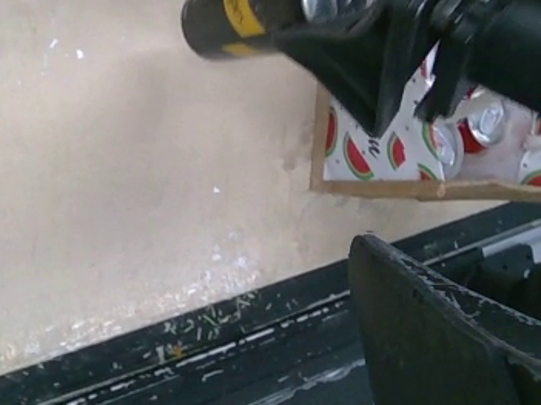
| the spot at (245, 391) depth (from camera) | 55.3 centimetres |
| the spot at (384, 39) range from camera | 24.8 centimetres |
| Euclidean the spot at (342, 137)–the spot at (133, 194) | 19.5 centimetres |
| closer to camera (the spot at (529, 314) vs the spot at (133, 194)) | the spot at (133, 194) |
